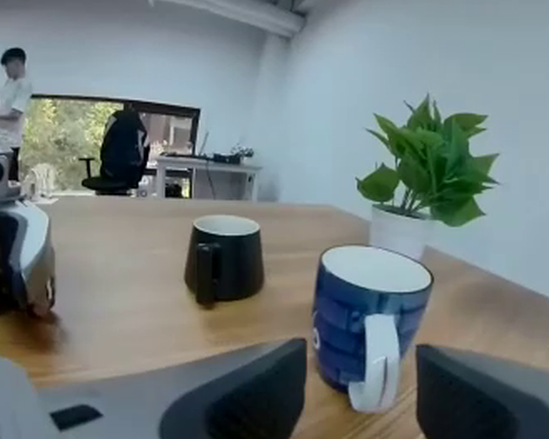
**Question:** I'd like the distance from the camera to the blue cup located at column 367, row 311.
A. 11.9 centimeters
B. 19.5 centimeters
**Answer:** A

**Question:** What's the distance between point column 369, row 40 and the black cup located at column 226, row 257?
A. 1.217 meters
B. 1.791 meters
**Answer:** B

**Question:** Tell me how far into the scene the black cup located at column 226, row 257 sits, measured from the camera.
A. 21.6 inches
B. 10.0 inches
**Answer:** B

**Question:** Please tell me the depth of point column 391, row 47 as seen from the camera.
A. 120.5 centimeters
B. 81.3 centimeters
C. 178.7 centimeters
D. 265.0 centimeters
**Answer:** A

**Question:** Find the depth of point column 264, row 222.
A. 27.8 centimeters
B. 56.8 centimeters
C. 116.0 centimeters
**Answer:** B

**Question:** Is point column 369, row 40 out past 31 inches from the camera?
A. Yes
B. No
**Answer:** A

